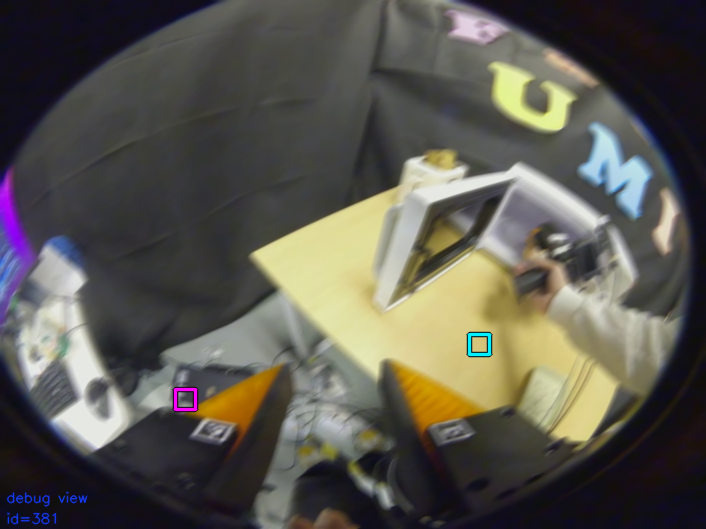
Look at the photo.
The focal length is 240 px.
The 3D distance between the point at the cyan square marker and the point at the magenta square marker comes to 1021 millimeters.
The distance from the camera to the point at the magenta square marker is 601 millimeters.
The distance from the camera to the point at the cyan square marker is 401 millimeters.
